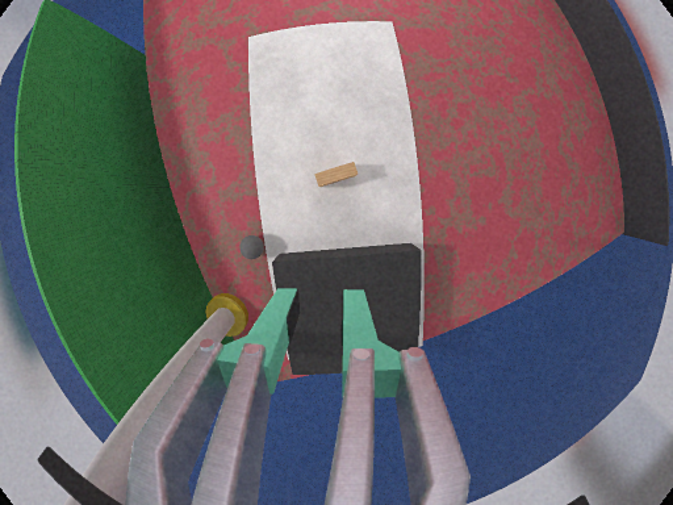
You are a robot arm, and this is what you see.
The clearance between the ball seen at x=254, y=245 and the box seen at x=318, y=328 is 28 mm.
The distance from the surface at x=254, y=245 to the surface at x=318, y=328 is 177 mm.
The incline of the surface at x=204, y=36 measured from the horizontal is 0°.
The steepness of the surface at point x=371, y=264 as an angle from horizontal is 0°.
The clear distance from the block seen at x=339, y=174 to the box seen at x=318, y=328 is 110 mm.
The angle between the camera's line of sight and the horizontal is 77°.
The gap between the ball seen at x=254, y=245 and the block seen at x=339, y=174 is 136 mm.
